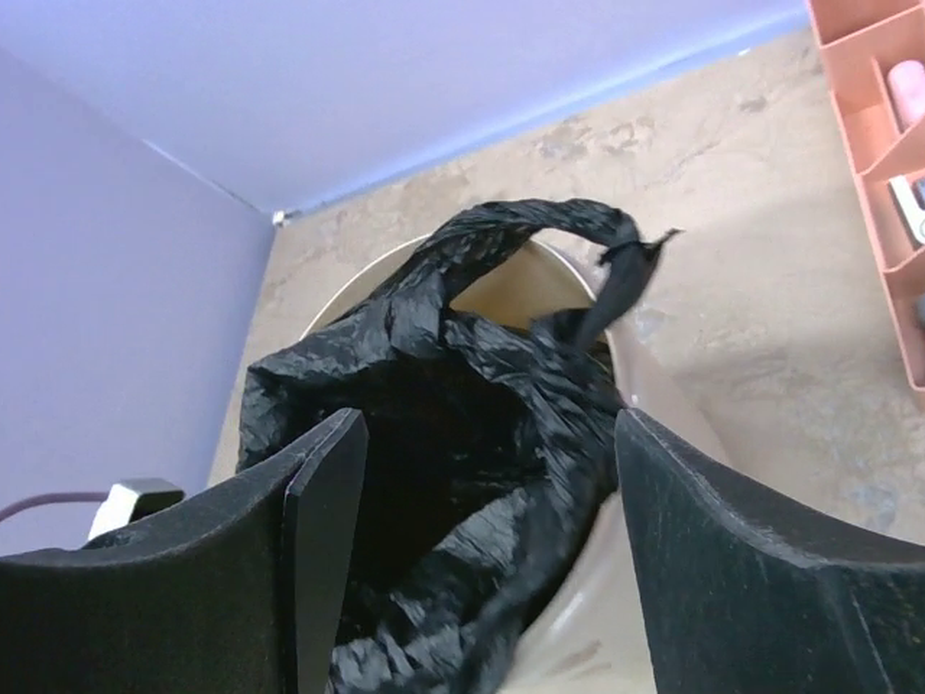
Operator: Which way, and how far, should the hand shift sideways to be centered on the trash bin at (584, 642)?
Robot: Right by 1.4 in.
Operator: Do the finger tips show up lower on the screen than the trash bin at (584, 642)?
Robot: No.
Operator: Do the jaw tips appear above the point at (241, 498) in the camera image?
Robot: Yes.
